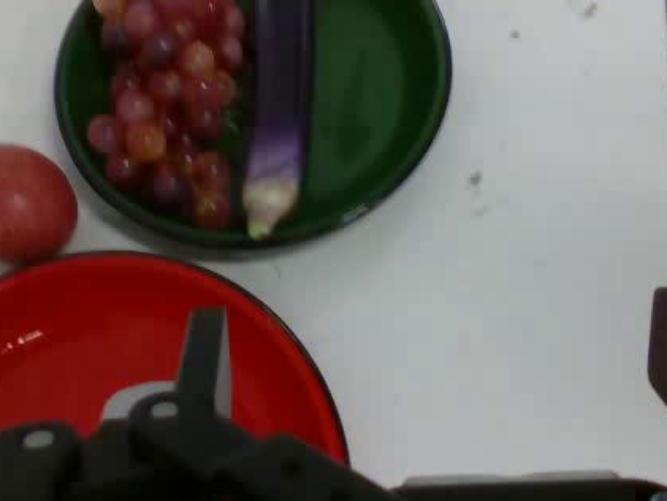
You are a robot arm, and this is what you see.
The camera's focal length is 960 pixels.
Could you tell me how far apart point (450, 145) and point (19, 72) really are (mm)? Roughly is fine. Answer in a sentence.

They're about 256mm apart.

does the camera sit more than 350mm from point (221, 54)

yes

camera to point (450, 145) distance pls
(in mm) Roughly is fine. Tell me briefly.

Estimated at 536mm.

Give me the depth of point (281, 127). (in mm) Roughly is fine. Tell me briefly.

502mm from the camera.

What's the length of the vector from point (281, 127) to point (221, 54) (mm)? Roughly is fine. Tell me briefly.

Just about 58mm.

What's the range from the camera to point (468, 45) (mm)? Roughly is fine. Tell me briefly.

Depth: 563mm.

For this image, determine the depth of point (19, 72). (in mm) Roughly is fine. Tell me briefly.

558mm from the camera.

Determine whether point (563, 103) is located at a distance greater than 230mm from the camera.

yes

